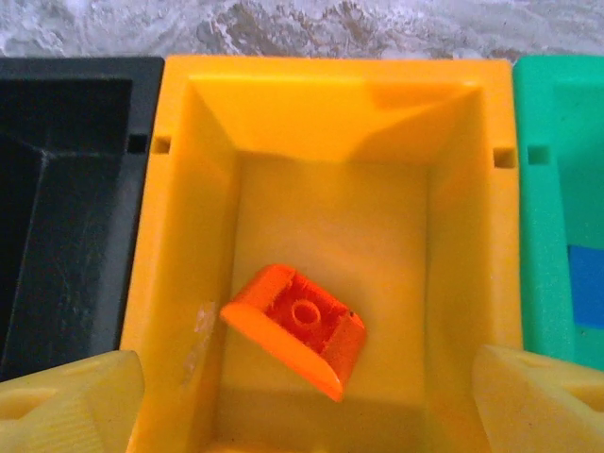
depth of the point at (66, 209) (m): 0.208
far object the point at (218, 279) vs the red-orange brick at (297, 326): point at (218, 279)
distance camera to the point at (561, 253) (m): 0.107
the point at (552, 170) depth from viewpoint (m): 0.111
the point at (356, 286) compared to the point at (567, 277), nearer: point at (567, 277)
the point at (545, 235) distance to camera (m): 0.108
